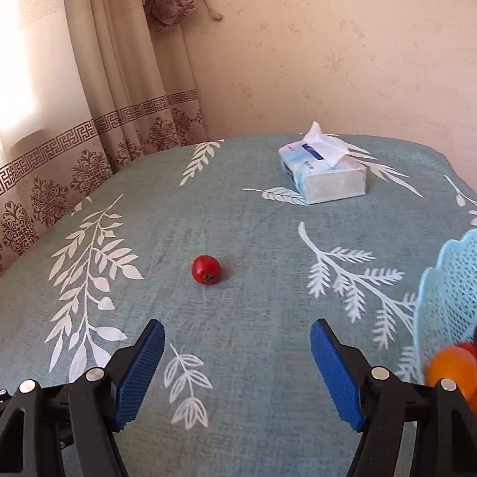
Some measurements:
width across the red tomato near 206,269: 3.0 centimetres
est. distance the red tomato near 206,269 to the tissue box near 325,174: 19.0 centimetres
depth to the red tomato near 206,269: 23.9 centimetres
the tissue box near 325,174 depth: 29.3 centimetres
